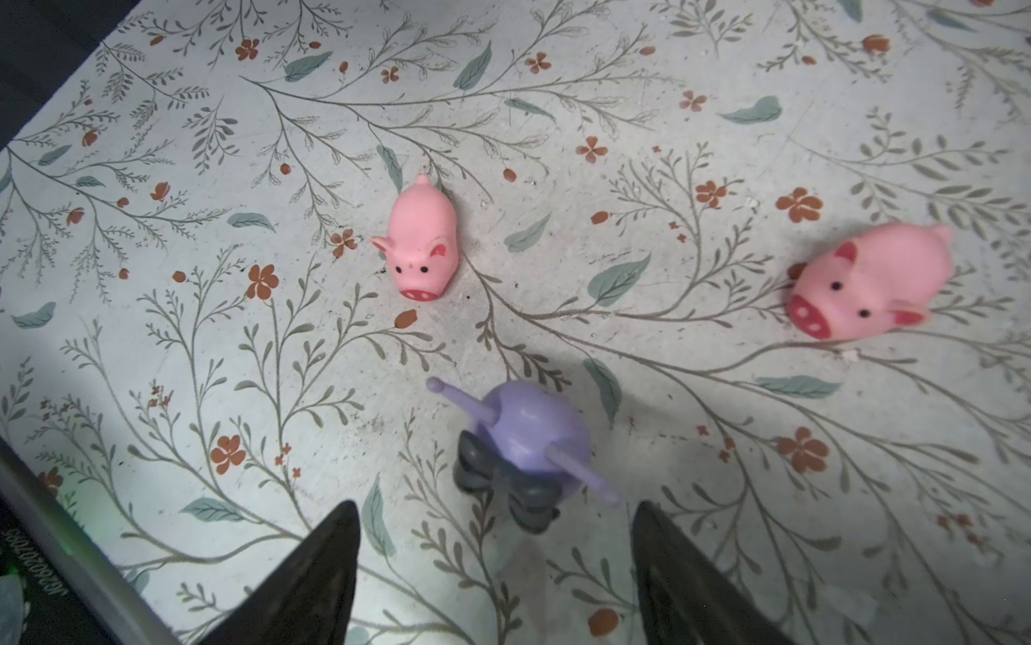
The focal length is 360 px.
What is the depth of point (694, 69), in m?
0.185
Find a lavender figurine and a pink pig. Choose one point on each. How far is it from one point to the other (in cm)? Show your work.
Lavender figurine: pixel (524, 451), depth ≈ 9.6 cm
Pink pig: pixel (868, 287), depth ≈ 12.1 cm
Gap in the image plane ≈ 12.4 cm
Depth gap = 12.1 - 9.6 = 2.5 cm
Total distance = √(gap in the image plane² + depth gap²) = √(12.4² + 2.5²) = 12.6 cm
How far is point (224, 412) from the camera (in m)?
0.169
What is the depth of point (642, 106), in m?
0.183
